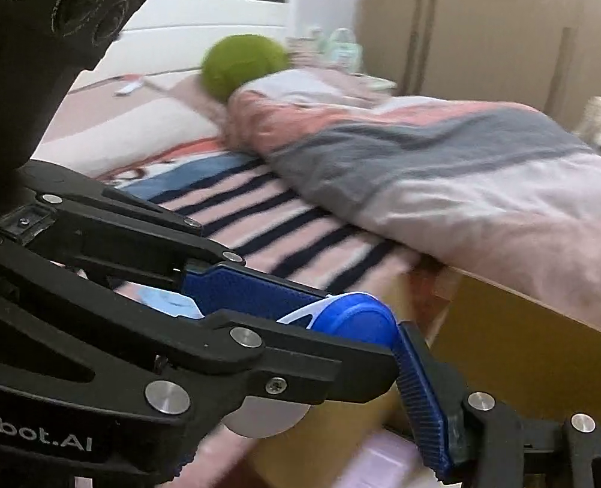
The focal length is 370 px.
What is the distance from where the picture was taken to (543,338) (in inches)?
6.98

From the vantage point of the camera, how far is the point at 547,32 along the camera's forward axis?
1350 millimetres

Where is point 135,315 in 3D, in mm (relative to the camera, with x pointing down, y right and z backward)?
(13, -29, -60)

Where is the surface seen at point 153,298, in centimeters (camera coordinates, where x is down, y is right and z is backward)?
(5.9, -15.7, -37.1)

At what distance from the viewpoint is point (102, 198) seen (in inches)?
4.14

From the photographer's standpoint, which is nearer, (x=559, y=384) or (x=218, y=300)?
(x=218, y=300)

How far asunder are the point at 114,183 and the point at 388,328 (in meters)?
0.635

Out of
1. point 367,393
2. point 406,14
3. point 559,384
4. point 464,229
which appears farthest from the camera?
point 406,14

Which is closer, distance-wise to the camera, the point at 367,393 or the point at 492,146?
the point at 367,393

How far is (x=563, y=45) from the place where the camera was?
132.6cm

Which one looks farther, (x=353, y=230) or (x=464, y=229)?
(x=353, y=230)

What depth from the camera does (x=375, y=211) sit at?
52.8 cm

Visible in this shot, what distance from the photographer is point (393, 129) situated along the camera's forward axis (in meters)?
0.606

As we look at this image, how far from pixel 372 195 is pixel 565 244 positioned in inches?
11.23

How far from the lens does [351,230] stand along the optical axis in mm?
570

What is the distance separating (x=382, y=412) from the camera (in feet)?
0.754

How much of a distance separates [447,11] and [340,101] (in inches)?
59.16

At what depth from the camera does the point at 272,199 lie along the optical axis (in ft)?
2.070

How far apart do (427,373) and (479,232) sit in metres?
0.406

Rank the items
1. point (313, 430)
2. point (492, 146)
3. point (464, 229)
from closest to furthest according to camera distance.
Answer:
point (313, 430)
point (464, 229)
point (492, 146)

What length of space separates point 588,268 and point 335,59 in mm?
1738

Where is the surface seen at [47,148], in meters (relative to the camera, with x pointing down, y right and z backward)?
(-0.170, -0.463, -0.545)

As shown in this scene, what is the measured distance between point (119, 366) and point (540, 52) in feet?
6.973
